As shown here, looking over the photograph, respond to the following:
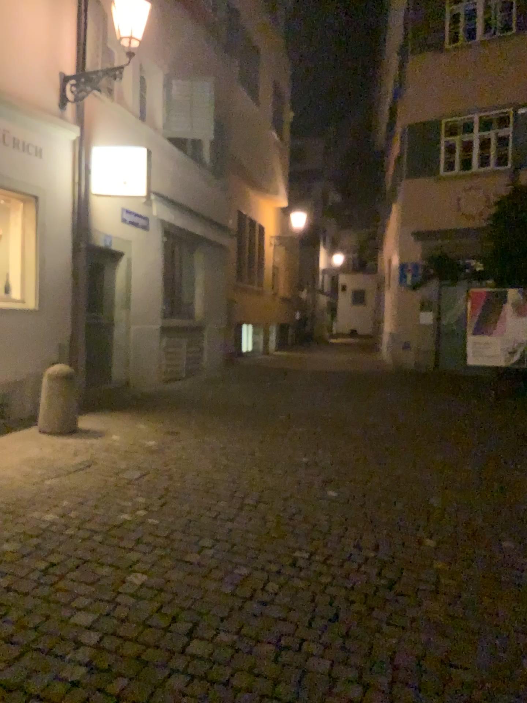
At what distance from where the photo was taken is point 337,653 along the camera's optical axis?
2580 millimetres

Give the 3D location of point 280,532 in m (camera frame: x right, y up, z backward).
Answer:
(0.11, -1.22, -3.83)

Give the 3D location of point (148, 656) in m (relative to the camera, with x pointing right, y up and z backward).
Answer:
(-0.47, -1.29, -2.46)

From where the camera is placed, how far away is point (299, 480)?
4961 mm

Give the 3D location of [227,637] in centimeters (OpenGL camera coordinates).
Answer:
(-15, -130, -263)

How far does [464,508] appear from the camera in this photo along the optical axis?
461 centimetres

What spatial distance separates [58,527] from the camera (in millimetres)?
3652

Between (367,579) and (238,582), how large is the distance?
2.39 feet

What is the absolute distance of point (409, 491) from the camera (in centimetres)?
490

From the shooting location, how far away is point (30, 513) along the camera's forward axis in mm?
3840

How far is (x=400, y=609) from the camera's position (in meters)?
3.00

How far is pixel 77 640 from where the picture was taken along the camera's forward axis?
254 cm

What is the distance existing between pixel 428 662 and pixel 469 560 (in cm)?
123

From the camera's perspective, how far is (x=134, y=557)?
10.9 ft
